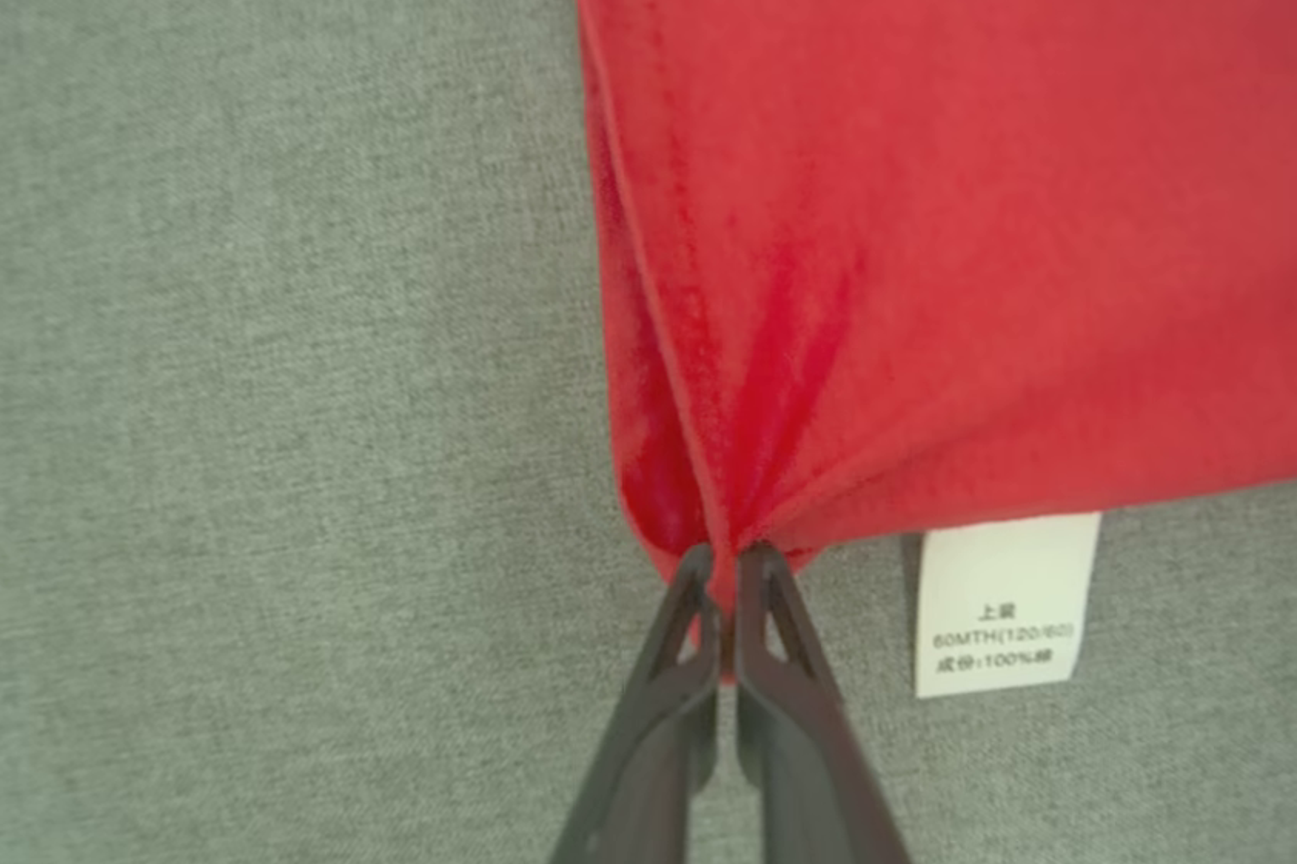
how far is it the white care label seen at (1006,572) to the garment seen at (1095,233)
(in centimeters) Around 5.5 centimeters
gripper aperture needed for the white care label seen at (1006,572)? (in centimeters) Around 2.7 centimeters
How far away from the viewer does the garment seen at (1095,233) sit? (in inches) Around 4.6 inches
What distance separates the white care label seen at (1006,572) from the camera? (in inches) Around 4.7 inches
